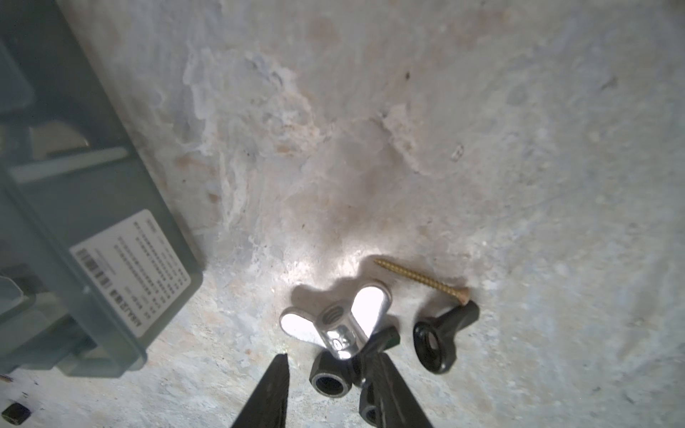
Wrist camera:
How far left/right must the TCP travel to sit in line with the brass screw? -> right 0.055 metres
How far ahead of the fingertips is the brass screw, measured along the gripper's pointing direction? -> about 0.014 metres
